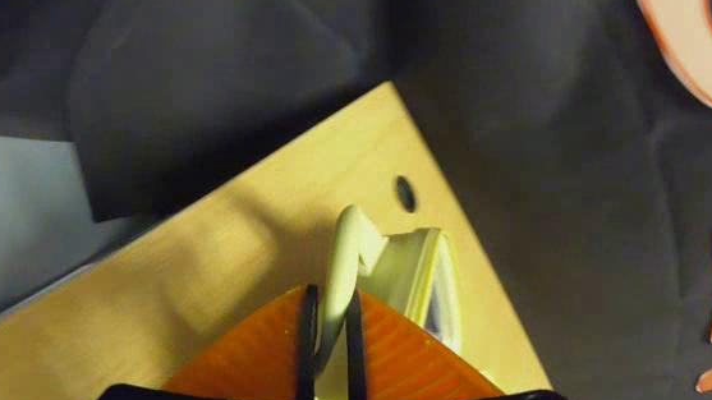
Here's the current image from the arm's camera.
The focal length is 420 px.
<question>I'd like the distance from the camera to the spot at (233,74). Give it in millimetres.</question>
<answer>649 mm.</answer>
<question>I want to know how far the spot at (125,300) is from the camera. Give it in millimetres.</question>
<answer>222 mm.</answer>
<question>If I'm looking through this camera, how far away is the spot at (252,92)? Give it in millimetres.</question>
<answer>669 mm.</answer>
